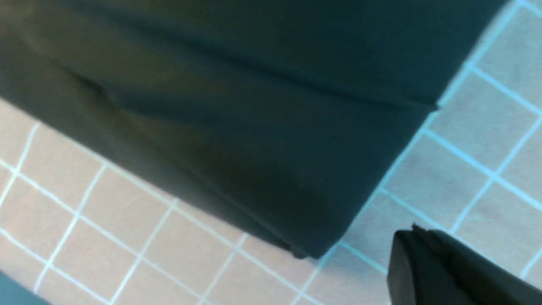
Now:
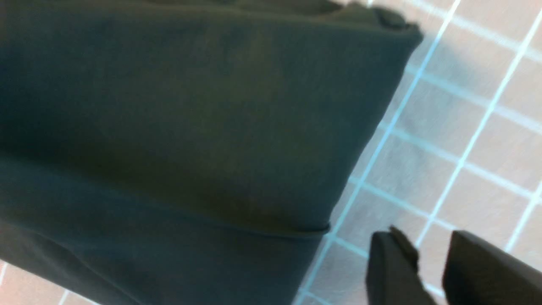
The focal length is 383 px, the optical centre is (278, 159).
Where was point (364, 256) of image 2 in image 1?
[458, 154]
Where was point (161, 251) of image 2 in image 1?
[230, 115]
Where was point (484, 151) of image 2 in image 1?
out of view
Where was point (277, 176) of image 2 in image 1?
[388, 33]
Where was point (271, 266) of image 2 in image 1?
[361, 145]
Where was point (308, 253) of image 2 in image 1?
[408, 134]
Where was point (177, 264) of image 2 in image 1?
[247, 133]
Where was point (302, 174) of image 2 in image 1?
[421, 33]
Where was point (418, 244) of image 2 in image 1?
[522, 146]
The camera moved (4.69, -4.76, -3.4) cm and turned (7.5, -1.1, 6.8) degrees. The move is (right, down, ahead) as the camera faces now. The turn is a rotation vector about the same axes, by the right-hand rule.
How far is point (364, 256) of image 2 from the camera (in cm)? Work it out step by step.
Same point in image 1: (458, 154)
Lens distortion: small
With the camera's turn undone = (458, 154) rotated by (-7.5, 1.1, -6.8) degrees = (469, 182)
Disparity in x = 469 - 364 = 105 px
Pixels from centre = 469 - 278 = 191 px
Depth = (focal length · move right - pixels from centre · move ahead) / disparity = (383 · 4.69 - 191 · (-3.4)) / 105 = (1796.27 - (-649.4)) / 105 = 2445.67 / 105 = 23.3 cm
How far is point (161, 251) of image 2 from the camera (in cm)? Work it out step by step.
Same point in image 1: (230, 115)
Lens distortion: small
With the camera's turn undone = (230, 115) rotated by (-7.5, 1.1, -6.8) degrees = (236, 171)
Disparity in y = 171 - 251 = -80 px
Pixels from centre = 171 - 159 = 12 px
Depth = (focal length · move down - pixels from centre · move ahead) / disparity = (383 · (-4.76) - 12 · (-3.4)) / (-80) = (-1823.08 - (-40.8)) / (-80) = -1782.28 / (-80) = 22.3 cm
